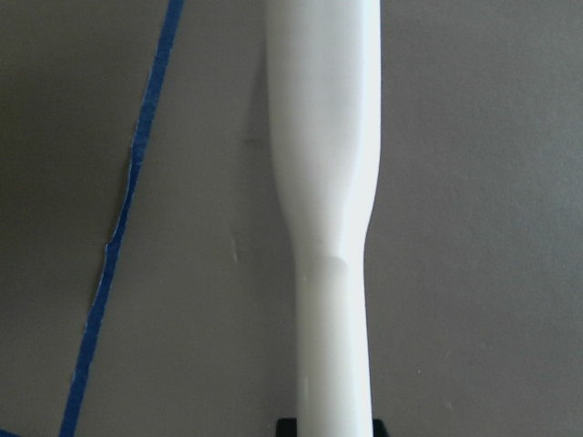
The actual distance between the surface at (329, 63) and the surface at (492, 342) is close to 19 centimeters.
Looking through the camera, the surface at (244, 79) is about 26 centimeters away.
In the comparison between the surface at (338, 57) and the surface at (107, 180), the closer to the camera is the surface at (338, 57).
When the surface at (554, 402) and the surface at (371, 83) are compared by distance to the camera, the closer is the surface at (371, 83).
